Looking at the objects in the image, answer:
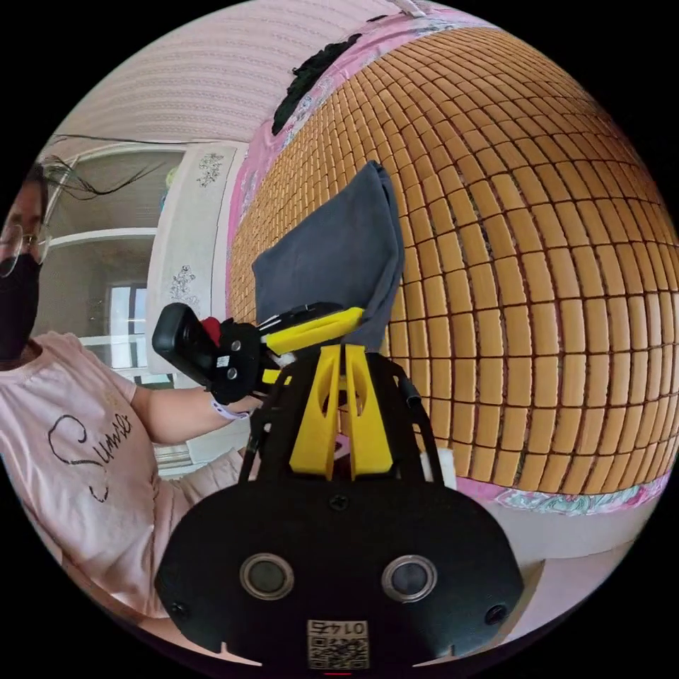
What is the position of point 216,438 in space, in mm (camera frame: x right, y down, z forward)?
(-1016, 765, 1342)

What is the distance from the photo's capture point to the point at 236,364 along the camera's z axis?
17.3 cm

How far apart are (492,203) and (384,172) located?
160 millimetres

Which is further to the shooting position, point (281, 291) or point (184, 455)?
point (184, 455)

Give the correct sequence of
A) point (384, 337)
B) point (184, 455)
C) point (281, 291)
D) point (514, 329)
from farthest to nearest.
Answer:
point (184, 455) → point (281, 291) → point (384, 337) → point (514, 329)

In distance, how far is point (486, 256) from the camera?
0.462 feet

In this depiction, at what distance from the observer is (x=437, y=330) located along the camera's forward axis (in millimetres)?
190

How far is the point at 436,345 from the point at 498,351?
0.210 ft

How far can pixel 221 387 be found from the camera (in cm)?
17.3

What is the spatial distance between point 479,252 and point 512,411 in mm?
147

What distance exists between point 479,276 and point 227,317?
138.3 cm

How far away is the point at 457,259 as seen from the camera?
0.165 meters

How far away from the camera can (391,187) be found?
0.678 ft

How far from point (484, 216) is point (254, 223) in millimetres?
864

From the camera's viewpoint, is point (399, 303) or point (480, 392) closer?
point (480, 392)

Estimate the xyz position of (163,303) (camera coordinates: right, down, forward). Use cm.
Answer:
(-117.4, -28.5, 98.9)

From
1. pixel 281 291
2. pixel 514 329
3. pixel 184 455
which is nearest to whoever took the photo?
pixel 514 329

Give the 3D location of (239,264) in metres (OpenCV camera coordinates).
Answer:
(-0.525, -0.425, 0.914)

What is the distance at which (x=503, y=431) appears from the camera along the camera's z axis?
0.436 feet

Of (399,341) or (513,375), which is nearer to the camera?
(513,375)

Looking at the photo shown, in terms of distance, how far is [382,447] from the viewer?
0.208 feet

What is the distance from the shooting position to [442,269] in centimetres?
17.9

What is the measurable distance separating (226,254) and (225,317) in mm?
459
